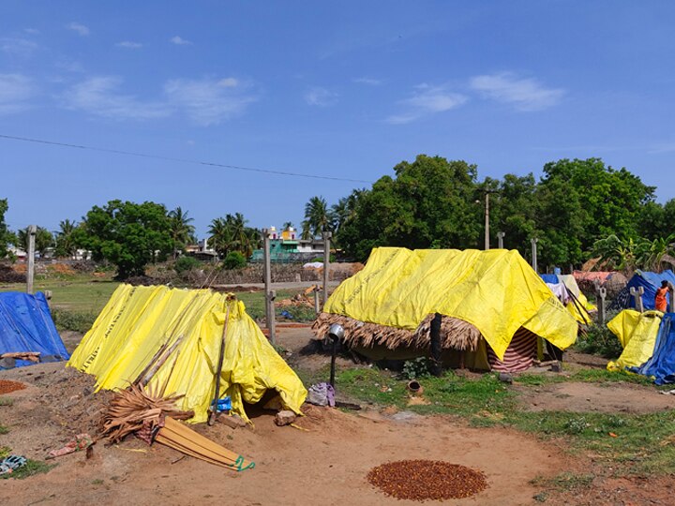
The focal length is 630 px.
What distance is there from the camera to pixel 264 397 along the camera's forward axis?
9.64 metres

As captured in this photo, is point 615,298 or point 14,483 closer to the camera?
point 14,483

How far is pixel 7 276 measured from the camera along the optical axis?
2333 inches

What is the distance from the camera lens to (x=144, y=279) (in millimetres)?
55406

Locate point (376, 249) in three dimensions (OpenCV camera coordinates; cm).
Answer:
(107, -9, 1730)

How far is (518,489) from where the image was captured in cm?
691

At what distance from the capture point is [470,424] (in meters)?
9.88

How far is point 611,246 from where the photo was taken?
35750 mm

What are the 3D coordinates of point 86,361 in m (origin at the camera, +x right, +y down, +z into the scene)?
(-4.89, 2.11, 12.27)

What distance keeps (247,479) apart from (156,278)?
51.3m

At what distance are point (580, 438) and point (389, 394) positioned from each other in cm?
393

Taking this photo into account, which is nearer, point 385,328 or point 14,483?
point 14,483

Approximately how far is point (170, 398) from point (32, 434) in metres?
1.96

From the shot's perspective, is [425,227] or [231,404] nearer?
[231,404]

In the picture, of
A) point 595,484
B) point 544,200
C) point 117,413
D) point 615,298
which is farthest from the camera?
point 544,200

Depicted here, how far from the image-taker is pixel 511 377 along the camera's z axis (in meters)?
12.6

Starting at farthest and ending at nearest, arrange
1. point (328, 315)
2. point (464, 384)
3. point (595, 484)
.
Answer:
point (328, 315) → point (464, 384) → point (595, 484)

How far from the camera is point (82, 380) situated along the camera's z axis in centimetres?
1114

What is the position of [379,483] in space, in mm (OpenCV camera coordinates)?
(476, 2639, 7184)

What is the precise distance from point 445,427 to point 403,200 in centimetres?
3730

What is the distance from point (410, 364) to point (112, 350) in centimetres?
589

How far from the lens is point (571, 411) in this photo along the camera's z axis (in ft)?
34.2

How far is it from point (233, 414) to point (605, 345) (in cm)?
1111
